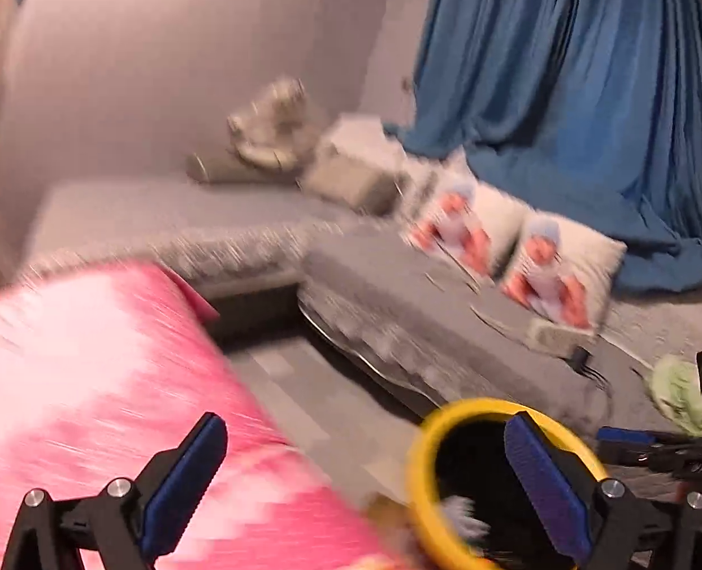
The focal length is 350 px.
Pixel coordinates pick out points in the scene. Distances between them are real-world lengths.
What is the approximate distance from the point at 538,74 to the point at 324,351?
1.600 m

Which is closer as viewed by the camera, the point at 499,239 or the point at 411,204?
the point at 499,239

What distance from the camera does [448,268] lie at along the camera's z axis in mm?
1212

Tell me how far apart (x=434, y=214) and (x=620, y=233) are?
0.763 m

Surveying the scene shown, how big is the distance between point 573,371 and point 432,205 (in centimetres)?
89.4

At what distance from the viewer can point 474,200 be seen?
1.293 m

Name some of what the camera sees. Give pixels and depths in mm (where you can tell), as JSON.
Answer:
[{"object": "pink flowered tablecloth", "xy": [102, 378], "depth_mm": 256}, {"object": "grey sofa", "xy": [446, 322], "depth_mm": 874}, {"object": "printed cushions", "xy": [560, 278], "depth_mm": 1042}, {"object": "white foam fruit net", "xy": [461, 514]}, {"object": "blue curtain", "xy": [583, 88], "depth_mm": 1171}, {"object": "grey tiled floor", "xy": [323, 395], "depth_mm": 1125}]

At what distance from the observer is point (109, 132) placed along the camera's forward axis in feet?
4.234

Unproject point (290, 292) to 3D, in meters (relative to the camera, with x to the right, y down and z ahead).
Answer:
(-0.222, 0.027, 1.270)

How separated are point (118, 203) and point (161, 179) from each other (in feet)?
1.574

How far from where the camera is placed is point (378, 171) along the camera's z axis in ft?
5.518

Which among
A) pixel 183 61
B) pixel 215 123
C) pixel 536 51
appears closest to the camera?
pixel 536 51

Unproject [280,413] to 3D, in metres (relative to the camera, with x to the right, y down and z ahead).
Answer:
(-0.221, 0.394, 1.007)

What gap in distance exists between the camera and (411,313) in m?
0.930

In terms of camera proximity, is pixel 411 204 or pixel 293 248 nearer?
pixel 293 248

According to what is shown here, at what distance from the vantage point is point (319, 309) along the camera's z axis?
1.177 m

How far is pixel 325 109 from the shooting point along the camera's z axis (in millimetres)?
2157

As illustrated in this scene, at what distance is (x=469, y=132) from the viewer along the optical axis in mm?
1517
